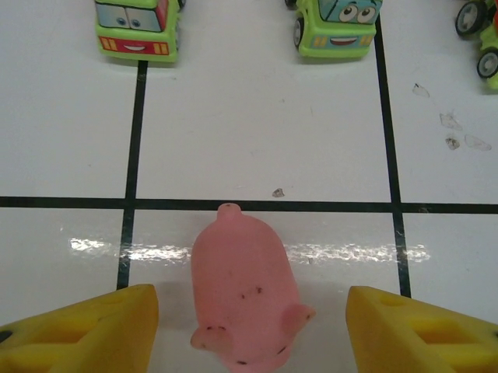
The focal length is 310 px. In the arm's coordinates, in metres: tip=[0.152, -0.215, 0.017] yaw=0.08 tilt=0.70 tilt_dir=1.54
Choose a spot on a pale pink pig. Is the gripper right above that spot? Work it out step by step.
Pale pink pig: pixel (243, 299)
Where the gripper would land: (252, 300)
Error right in the image ≈ -0.004 m
Error up in the image ≈ 0.001 m
Image right, in the arm's axes = (cos(yaw), sin(yaw)) = (cos(0.08), sin(0.08)) = (0.997, 0.080)
Image up, in the arm's axes = (-sin(yaw), cos(yaw)) = (-0.080, 0.997)
Move = error right · image right + error up · image up = -0.004 · (0.997, 0.080) + 0.001 · (-0.080, 0.997) = (-0.004, 0.001) m
New position = tip + move = (0.152, -0.215) + (-0.004, 0.001) = (0.148, -0.214) m
Distance to move = √((-0.004)² + 0.001²) = 0.004 m
Lined up (within 0.02 m)? 0.004 < 0.02, so yes
